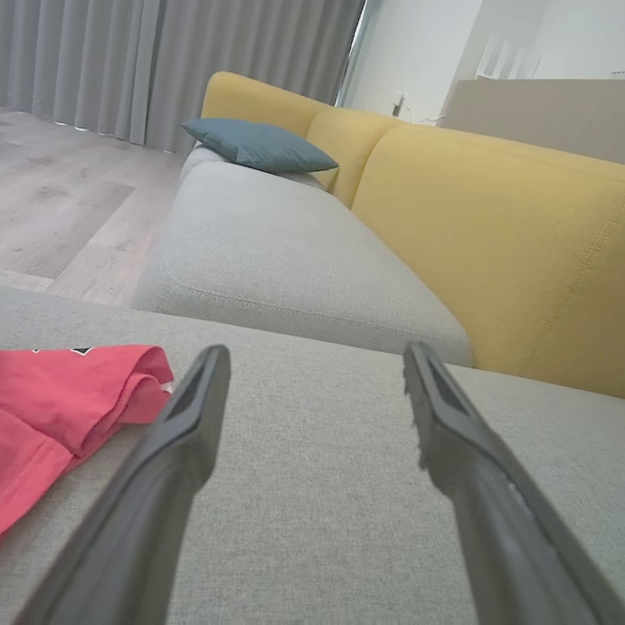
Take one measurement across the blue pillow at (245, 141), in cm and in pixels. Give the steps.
Actual size ≈ 64.9 cm
Endpoints: (183, 125), (337, 166)
Apparent size = √((337 - 183)² + (166 - 125)²) = 159 px
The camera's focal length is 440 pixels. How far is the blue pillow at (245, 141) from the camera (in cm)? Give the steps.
Depth = focal length × actual size / apparent size = 440 × 64.9 / 159 = 179.6 cm
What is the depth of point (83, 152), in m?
2.604
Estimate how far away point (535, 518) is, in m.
0.062
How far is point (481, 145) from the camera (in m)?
1.026
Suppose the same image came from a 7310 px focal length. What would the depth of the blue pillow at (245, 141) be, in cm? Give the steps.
Depth = focal length × actual size / apparent size = 7310 × 64.9 / 159 = 2983.8 cm
